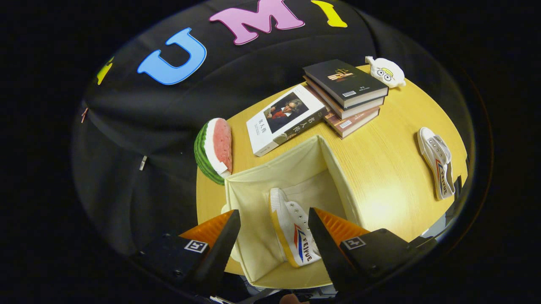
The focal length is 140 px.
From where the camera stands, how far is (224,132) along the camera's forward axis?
48.2 cm

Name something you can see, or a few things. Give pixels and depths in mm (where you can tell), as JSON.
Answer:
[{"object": "small white plush toy", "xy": [386, 71]}, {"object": "cream fabric storage box", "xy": [291, 166]}, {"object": "yellow wooden table", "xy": [380, 169], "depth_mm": 279}, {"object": "white book", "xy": [285, 118], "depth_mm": 402}, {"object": "watermelon-slice toy", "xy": [214, 150], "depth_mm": 422}]

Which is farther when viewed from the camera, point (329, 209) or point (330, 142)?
point (330, 142)

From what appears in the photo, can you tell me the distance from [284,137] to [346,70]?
33.6 centimetres

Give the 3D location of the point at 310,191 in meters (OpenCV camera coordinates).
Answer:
(0.090, 0.097, 0.325)

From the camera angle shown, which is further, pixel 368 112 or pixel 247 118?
pixel 247 118

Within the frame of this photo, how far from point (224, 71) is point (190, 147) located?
0.571 m

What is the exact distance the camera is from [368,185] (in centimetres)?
27.9

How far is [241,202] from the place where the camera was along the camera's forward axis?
258 mm

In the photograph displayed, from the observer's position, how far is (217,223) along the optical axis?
107 mm

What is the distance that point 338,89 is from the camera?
291 millimetres

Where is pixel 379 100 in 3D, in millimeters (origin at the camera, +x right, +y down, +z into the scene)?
(296, -185, 274)

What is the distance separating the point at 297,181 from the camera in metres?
0.332

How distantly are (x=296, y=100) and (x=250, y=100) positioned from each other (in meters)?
0.348

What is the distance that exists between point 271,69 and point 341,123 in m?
0.468

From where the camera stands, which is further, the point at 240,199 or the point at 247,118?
the point at 247,118

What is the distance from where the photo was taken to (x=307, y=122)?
1.229 feet

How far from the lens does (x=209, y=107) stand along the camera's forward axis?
61.3 centimetres
